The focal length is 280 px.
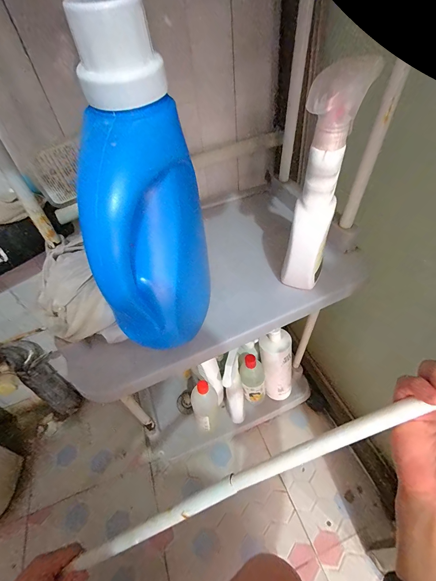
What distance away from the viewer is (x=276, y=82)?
0.499m

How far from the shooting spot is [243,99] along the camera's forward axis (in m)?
0.501

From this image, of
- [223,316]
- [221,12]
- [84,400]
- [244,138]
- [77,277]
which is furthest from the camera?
[84,400]

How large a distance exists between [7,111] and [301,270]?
46.3 centimetres

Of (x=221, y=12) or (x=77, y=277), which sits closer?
(x=77, y=277)

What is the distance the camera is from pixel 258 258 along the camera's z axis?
0.451 meters

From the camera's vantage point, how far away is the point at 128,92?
0.595ft

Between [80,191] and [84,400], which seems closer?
[80,191]

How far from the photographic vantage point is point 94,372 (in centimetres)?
34.1

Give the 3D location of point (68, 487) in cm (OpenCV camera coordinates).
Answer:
(-37.8, 49.5, 69.7)

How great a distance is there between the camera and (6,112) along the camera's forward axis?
0.388m

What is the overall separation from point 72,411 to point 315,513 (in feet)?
2.268

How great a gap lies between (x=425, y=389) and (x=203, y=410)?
0.507 meters

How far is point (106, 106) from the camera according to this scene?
0.610 ft

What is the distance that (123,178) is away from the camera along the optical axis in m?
0.193

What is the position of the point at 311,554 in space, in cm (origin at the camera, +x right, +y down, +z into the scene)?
(19.3, 54.7, 57.2)

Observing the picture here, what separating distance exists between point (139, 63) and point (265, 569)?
0.636m

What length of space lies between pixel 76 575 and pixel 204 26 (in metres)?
0.812

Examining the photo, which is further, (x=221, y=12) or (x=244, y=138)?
(x=244, y=138)

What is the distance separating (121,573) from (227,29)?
3.349ft

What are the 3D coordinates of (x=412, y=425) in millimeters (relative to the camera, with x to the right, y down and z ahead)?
(167, 116, 237)

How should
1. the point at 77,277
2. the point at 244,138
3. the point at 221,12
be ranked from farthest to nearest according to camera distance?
the point at 244,138 → the point at 221,12 → the point at 77,277

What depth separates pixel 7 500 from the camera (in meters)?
0.675
